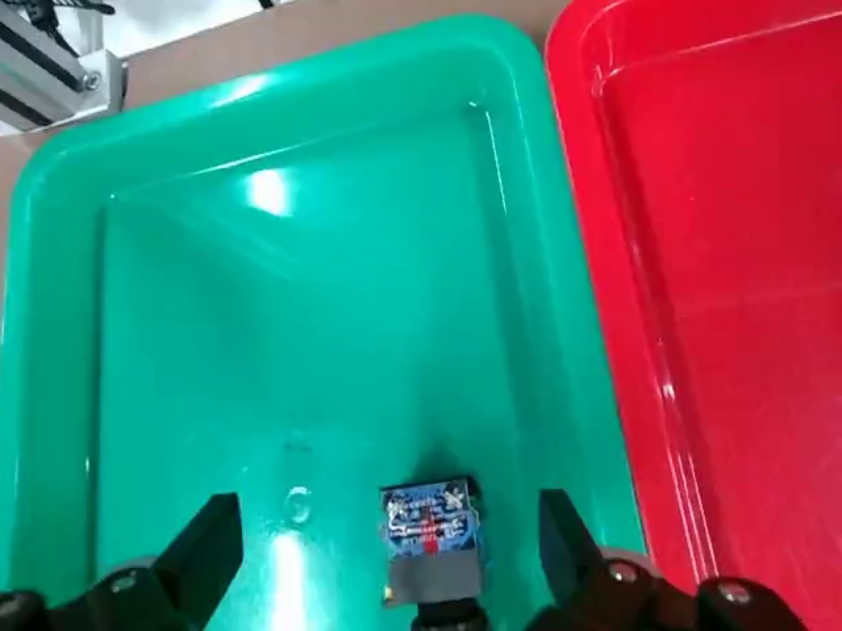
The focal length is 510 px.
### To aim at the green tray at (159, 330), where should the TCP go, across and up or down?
It needs 4.8 inches to the left and 1.4 inches up.

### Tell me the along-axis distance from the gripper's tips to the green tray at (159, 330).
Roughly 4.0 inches.

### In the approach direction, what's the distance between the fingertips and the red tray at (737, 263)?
2.1 inches forward.

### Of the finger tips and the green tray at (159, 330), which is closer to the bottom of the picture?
The finger tips are closer to the bottom edge than the green tray at (159, 330).

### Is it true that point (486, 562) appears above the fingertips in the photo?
No.

